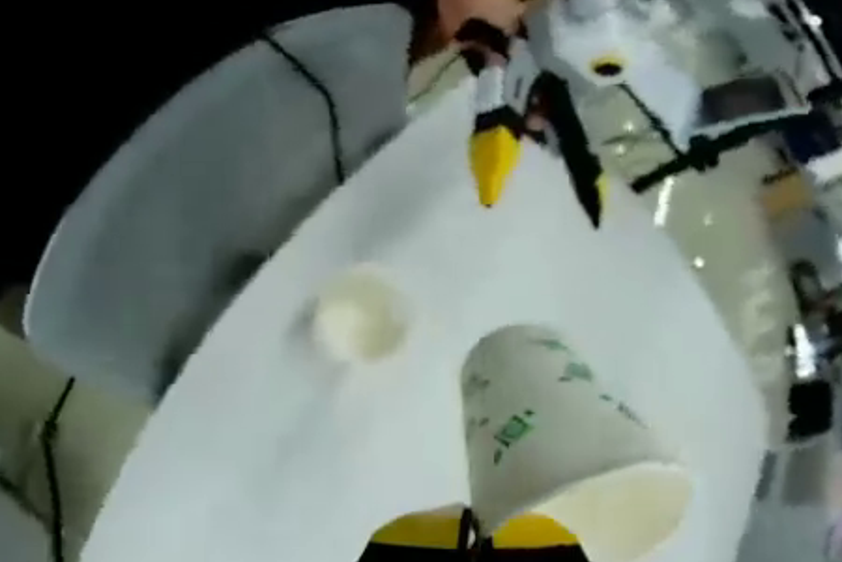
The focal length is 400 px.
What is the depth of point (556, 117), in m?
0.29
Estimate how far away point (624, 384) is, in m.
0.57
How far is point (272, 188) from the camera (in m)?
0.33
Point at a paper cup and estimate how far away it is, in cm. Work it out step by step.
Pixel: (360, 323)
Opposite edges: (333, 280), (384, 356)
Span in the image = √((384 − 333)² + (356 − 280)²) = 92 px
Physical span ≈ 6.7 cm
Distance from the camera = focal length × physical span ÷ span in the image = 400 × 6.7 ÷ 92 = 29.1 cm
